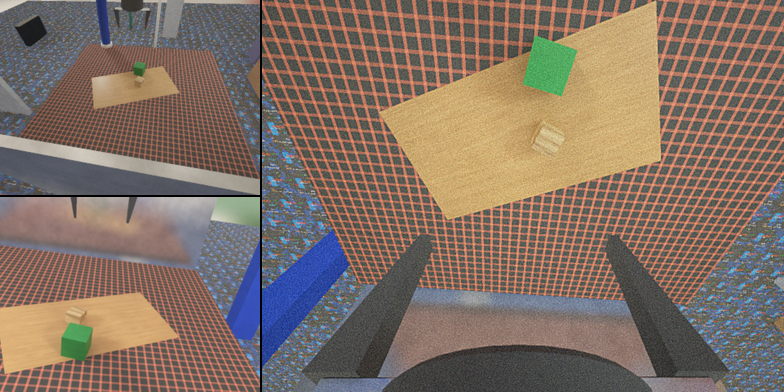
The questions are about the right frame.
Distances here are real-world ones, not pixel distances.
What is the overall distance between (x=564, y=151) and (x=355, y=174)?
0.415 meters

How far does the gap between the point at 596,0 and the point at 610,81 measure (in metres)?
0.105

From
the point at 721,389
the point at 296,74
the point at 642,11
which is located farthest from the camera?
the point at 721,389

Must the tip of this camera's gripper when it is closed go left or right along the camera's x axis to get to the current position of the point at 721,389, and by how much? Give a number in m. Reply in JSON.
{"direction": "right", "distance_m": 0.466}

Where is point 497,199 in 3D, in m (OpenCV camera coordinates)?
(-0.052, 0.006, 0.478)

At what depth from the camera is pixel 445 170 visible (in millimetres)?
446

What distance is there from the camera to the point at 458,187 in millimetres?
467

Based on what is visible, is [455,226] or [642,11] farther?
[455,226]

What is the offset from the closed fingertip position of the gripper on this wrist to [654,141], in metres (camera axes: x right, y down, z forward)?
(0.238, -0.126, 0.269)

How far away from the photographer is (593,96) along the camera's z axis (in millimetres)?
372

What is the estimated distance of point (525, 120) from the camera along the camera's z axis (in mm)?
393

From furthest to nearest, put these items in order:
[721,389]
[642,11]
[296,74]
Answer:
[721,389]
[296,74]
[642,11]

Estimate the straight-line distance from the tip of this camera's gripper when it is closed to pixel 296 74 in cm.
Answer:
48.0

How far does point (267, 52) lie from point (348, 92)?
0.389 feet

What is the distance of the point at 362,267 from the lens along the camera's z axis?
59.9 centimetres

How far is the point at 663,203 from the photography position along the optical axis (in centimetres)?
47.6

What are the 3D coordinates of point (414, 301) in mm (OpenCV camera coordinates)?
(-316, 306, 660)

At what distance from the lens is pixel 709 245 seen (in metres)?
0.534

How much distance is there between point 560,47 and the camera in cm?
28.9

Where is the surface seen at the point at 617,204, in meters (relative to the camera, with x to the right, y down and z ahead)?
(0.199, 0.018, 0.480)

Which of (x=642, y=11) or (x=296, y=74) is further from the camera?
(x=296, y=74)

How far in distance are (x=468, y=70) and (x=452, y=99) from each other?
0.170ft

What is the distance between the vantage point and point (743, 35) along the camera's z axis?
0.326 metres

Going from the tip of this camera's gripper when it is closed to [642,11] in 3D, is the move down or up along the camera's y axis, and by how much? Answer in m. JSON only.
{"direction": "up", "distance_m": 0.282}

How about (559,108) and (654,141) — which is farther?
(654,141)

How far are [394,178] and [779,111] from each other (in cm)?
69.8

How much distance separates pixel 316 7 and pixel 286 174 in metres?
1.460
